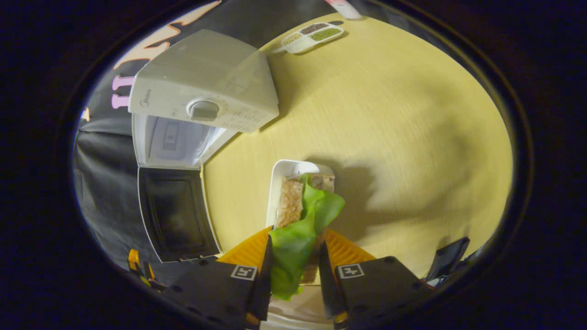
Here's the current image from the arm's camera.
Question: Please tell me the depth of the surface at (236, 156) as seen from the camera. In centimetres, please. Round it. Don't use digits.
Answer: thirty-three centimetres

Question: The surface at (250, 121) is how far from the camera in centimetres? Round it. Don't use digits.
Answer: twenty-two centimetres

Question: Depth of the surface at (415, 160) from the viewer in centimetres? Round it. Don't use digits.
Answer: thirteen centimetres

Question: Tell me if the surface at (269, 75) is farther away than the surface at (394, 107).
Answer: yes

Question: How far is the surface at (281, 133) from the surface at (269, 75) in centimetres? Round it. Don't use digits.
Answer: fifteen centimetres

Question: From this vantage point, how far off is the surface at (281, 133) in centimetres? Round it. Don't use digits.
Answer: twenty-five centimetres

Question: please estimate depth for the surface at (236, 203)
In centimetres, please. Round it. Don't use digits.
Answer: thirty-three centimetres

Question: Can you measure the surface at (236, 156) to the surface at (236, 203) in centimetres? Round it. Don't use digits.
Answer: thirteen centimetres

